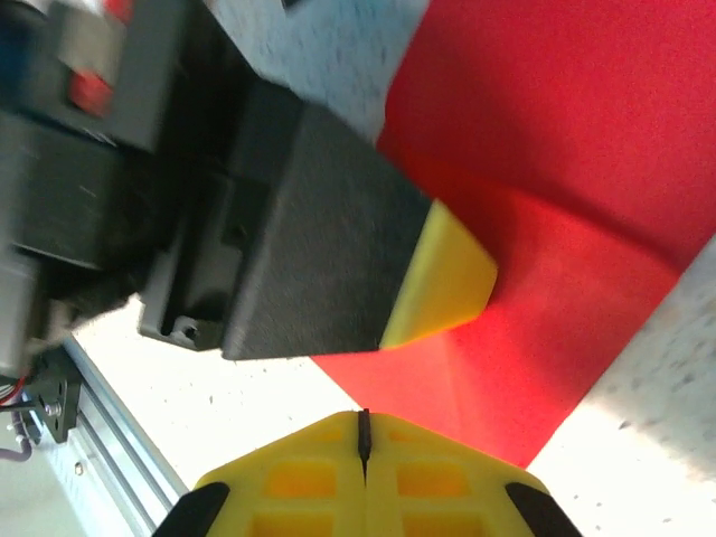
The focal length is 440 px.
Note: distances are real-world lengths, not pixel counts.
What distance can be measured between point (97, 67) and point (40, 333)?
43mm

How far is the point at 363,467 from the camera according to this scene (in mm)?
66

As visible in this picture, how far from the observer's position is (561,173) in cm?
11.4

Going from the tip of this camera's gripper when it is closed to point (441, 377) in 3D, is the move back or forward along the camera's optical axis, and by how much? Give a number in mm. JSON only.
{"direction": "forward", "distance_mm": 47}

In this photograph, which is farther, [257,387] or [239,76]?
[257,387]

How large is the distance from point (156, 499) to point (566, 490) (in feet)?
0.824

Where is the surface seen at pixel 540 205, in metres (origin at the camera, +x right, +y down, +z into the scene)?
(0.049, -0.018, 0.117)

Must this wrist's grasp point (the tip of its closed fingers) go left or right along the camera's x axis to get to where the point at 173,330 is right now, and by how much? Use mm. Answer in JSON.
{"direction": "left", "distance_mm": 44}

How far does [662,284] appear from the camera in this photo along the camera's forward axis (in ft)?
0.334

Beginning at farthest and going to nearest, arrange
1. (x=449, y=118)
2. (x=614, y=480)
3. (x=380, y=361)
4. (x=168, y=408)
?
(x=168, y=408) > (x=380, y=361) > (x=449, y=118) > (x=614, y=480)

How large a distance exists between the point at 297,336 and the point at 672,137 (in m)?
0.096

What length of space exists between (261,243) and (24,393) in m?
0.430

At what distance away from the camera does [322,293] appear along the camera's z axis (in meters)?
0.094

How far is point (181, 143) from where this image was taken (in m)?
0.075

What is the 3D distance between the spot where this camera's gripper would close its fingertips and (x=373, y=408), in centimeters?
6.7

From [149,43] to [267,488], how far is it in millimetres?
67

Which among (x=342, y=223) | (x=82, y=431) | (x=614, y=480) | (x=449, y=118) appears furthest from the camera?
(x=82, y=431)

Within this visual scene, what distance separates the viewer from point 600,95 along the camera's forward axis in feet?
0.350

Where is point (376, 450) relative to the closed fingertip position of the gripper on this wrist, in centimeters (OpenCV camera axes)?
(0.1, -0.6, -2.2)

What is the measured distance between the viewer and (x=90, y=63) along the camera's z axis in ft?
0.212

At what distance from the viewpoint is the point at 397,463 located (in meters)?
0.068

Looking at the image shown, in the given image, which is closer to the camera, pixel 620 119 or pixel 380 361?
pixel 620 119

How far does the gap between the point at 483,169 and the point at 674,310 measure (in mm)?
59

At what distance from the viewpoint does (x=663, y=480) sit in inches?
4.12

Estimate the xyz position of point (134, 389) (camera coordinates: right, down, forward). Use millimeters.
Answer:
(-143, 74, 276)

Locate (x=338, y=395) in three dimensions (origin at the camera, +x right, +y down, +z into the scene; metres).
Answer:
(-0.008, 0.047, 0.169)

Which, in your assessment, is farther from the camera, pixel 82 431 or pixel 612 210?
pixel 82 431
